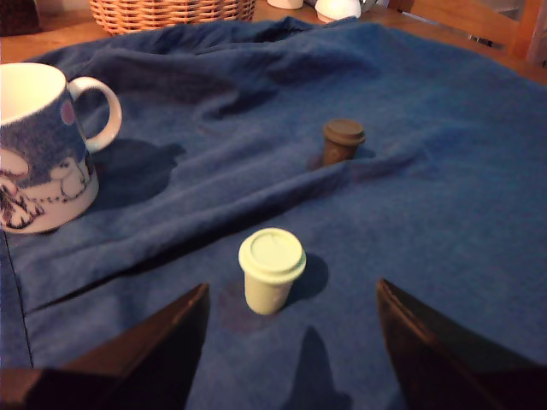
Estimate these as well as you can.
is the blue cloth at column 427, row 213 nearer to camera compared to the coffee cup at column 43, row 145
Nope
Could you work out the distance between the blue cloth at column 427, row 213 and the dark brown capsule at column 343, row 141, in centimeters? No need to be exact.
9
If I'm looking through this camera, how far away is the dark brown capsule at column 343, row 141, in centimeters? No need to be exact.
31
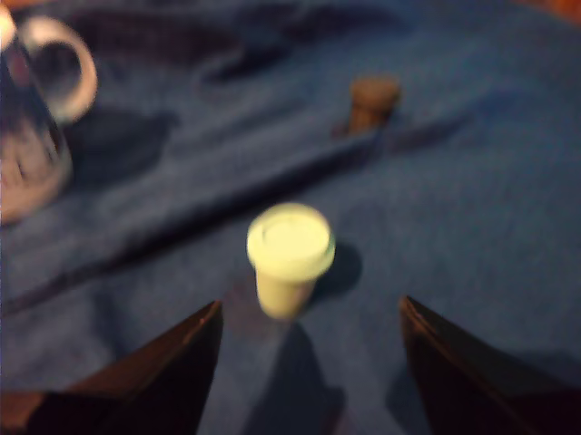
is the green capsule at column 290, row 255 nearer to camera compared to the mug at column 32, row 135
Yep
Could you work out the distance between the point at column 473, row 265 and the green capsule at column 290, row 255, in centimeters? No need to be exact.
11
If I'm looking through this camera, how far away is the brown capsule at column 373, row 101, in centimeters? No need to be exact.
27
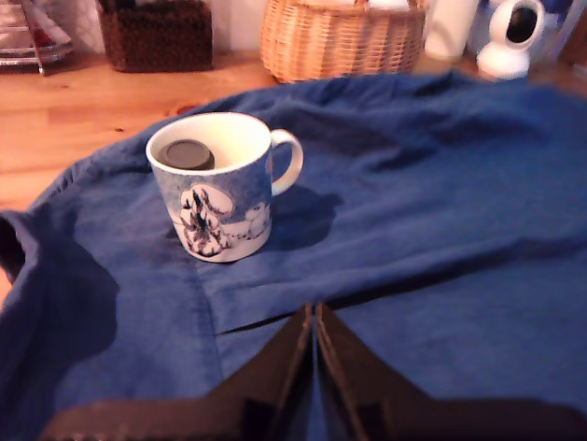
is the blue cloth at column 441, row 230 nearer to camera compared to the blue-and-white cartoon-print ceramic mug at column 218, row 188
Nope
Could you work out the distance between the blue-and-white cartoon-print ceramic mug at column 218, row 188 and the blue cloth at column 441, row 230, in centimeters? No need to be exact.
20
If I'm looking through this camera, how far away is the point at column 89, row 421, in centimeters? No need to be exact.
6
